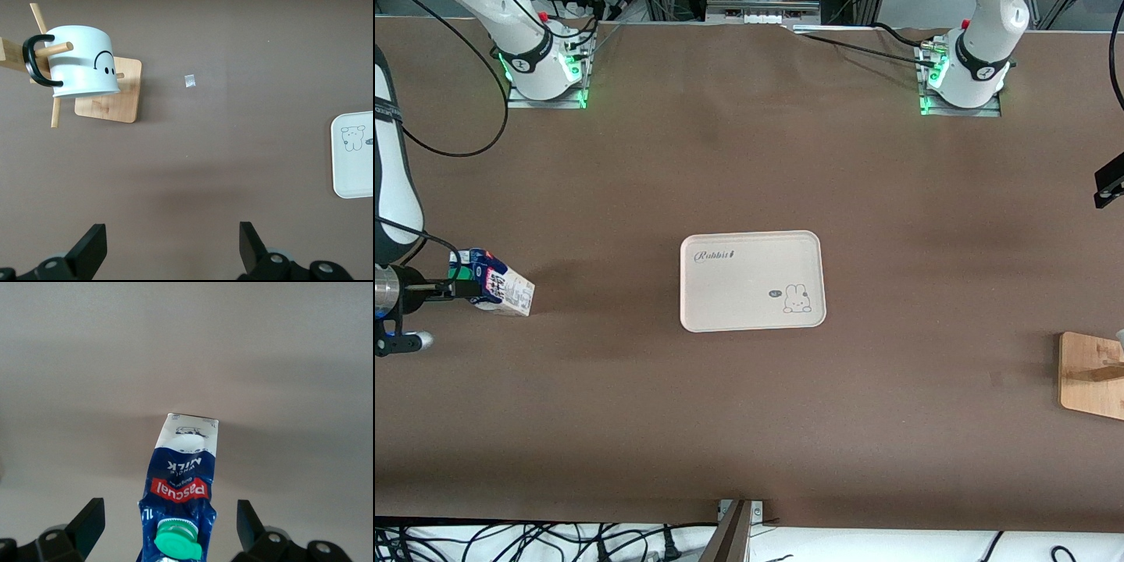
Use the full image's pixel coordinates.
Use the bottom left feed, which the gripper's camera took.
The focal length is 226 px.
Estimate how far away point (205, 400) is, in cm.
31.7
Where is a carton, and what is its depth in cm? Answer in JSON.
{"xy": [183, 481], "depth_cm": 19.3}
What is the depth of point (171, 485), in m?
0.191
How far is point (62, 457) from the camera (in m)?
0.381
